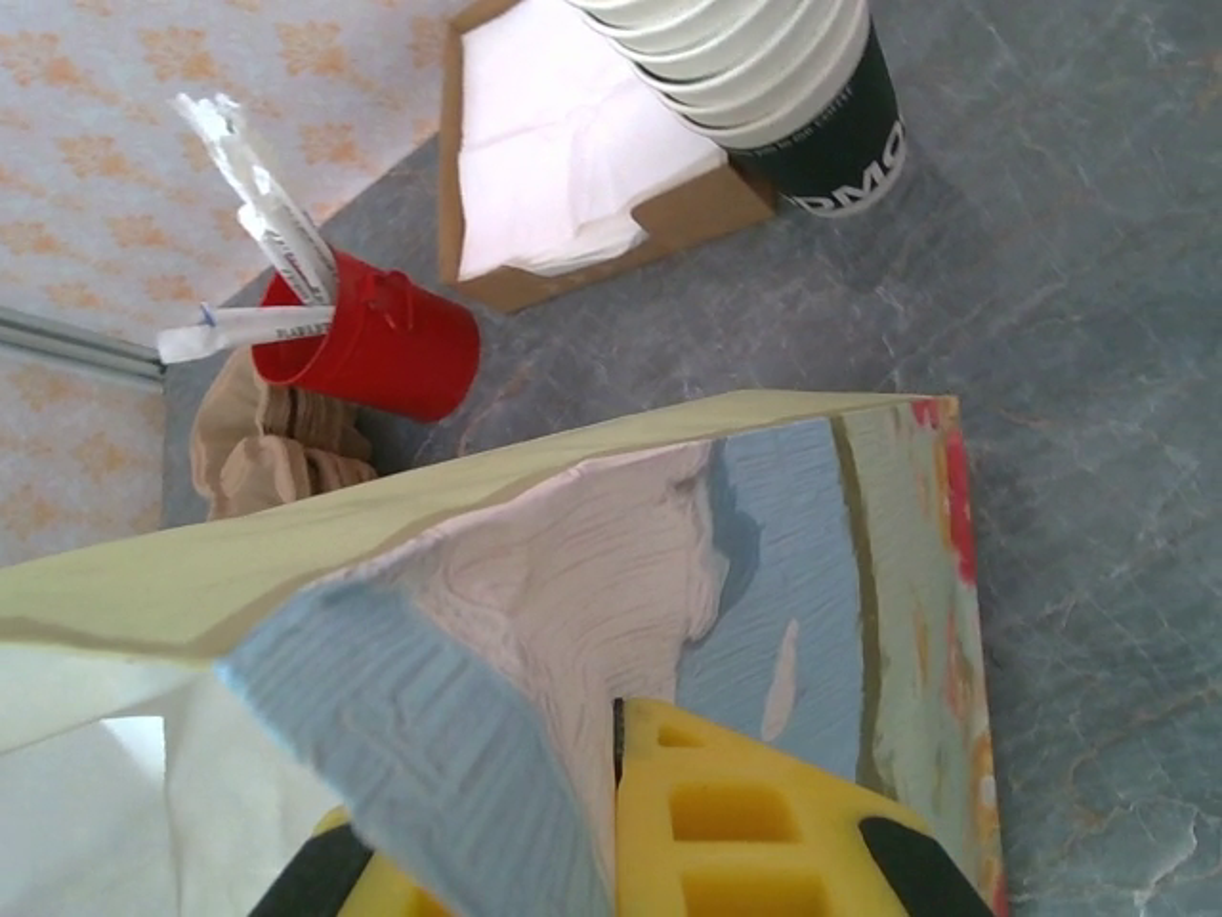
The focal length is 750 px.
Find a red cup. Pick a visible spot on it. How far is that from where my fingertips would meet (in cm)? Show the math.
Where the fingertips would meet: at (621, 733), depth ≈ 9.3 cm
Red cup: at (396, 352), depth ≈ 47.3 cm
Ahead = object depth − fingertip depth = 47.3 − 9.3 = 38.0 cm
Right of the fingertips ≈ -14.2 cm
Down from the fingertips ≈ -9.8 cm
Straight-line distance = √(ahead² + right² + down²) = √(38.0² + (-14.2)² + (-9.8)²) = 41.7 cm
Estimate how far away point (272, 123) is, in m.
0.61
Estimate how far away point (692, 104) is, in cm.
29.0
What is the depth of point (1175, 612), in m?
0.27
